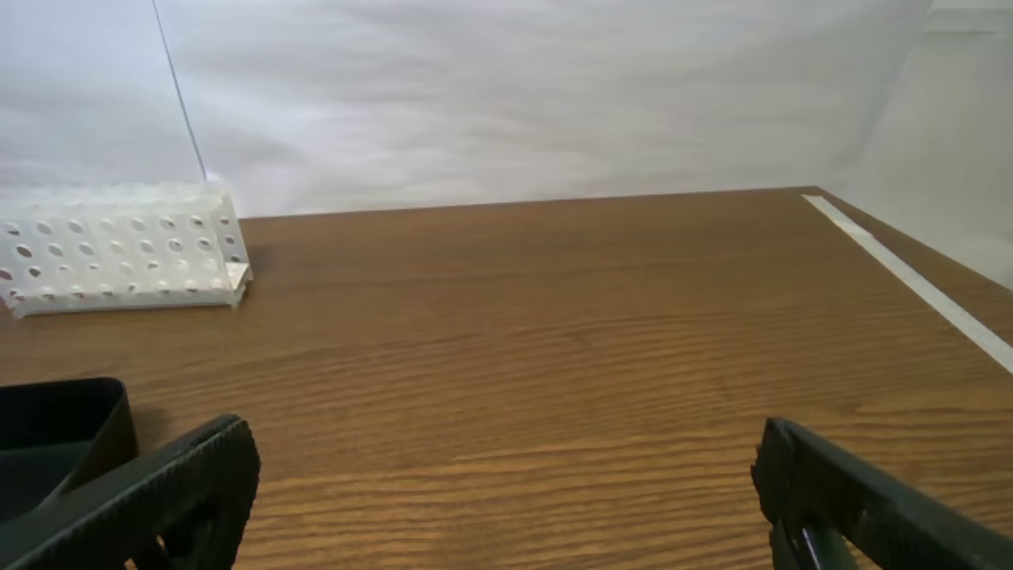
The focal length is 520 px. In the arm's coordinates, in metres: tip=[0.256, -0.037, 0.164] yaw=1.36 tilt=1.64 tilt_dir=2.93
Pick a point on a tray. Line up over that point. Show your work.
Tray: pixel (57, 415)
Going straight down, the gripper lands: below the image
Error right in the image ≈ -0.272 m
Error up in the image ≈ 0.134 m
Image right, in the arm's axes = (cos(yaw), sin(yaw)) = (cos(1.36), sin(1.36)) = (0.209, 0.978)
Image up, in the arm's axes = (-sin(yaw), cos(yaw)) = (-0.978, 0.209)
Move = error right × image right + error up × image up = -0.272 × (0.209, 0.978) + 0.134 × (-0.978, 0.209) = (-0.188, -0.238) m
Target = tip + move = (0.256, -0.037) + (-0.188, -0.238) = (0.068, -0.275) m
Length of the move = √((-0.188)² + (-0.238)²) = 0.303 m
Already lined up (within 0.02 m)? 0.303 ≥ 0.02, so no
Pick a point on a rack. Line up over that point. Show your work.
Rack: pixel (122, 250)
Going straight down, the gripper lands: below the image
Error right in the image ≈ -0.322 m
Error up in the image ≈ 0.275 m
Image right, in the arm's axes = (cos(yaw), sin(yaw)) = (cos(1.36), sin(1.36)) = (0.209, 0.978)
Image up, in the arm's axes = (-sin(yaw), cos(yaw)) = (-0.978, 0.209)
Move = error right × image right + error up × image up = -0.322 × (0.209, 0.978) + 0.275 × (-0.978, 0.209) = (-0.336, -0.257) m
Target = tip + move = (0.256, -0.037) + (-0.336, -0.257) = (-0.080, -0.294) m
Length of the move = √((-0.336)² + (-0.257)²) = 0.423 m
Already lined up (within 0.02 m)? 0.423 ≥ 0.02, so no
